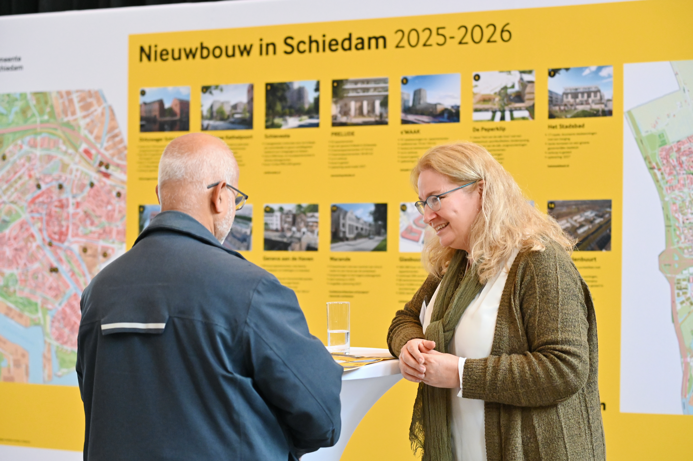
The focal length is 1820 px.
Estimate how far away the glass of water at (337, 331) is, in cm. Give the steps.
Edge pixels: (338, 301), (338, 352)
Actual span ≈ 12.5 cm
Span in pixels = 352 − 301 = 51 px
Depth = focal length × actual span / span in pixels = 1820 × 12.5 / 51 = 446.1 cm
